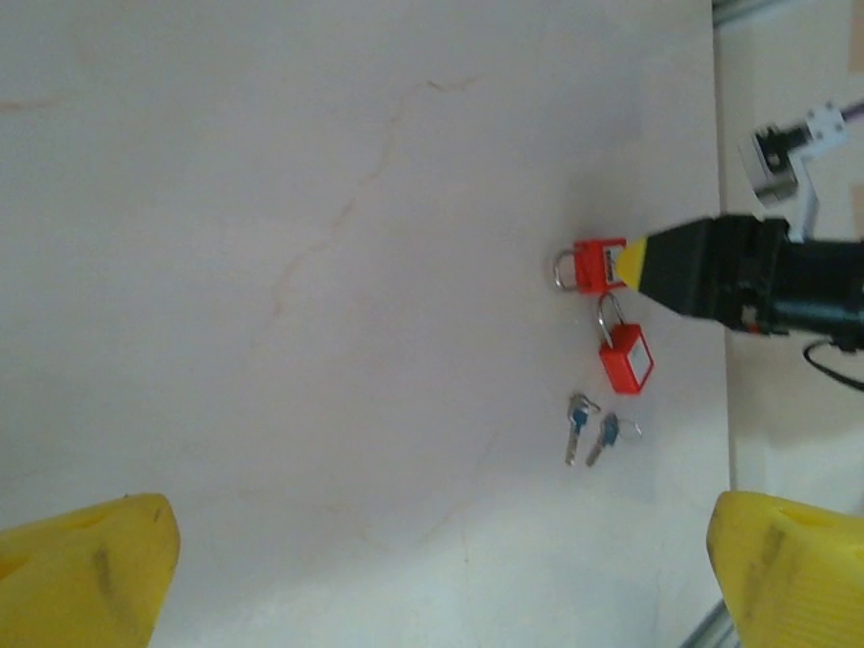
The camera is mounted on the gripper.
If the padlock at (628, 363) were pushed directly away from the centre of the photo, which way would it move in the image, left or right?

right

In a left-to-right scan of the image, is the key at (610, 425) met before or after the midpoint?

after

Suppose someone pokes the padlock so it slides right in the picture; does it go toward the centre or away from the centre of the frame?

away from the centre

